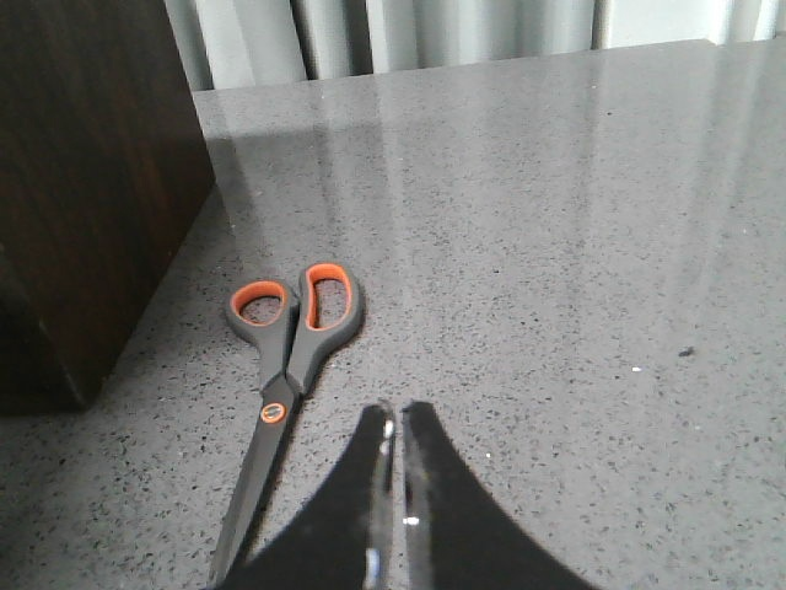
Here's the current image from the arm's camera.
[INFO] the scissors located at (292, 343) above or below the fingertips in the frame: above
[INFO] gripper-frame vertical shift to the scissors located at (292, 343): 7.0 centimetres down
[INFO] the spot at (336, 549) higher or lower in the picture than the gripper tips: lower
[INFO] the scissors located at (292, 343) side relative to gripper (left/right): left
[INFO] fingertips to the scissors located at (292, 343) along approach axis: 18.6 centimetres
